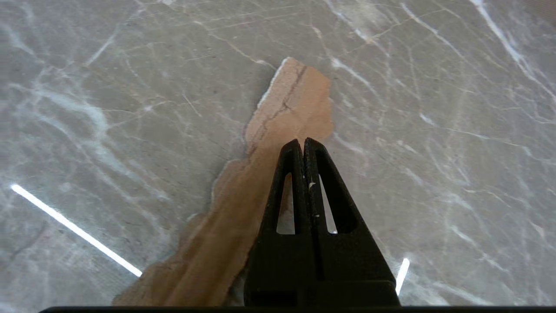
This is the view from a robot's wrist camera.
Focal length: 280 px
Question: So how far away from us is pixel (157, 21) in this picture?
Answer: approximately 13.0 cm

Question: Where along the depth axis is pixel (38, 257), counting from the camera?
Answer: approximately 9.0 cm

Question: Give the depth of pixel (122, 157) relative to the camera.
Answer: approximately 10.7 cm

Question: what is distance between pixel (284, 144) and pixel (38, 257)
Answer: approximately 9.3 cm

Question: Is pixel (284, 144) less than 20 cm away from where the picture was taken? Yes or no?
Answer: yes

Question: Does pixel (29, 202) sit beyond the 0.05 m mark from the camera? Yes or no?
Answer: yes

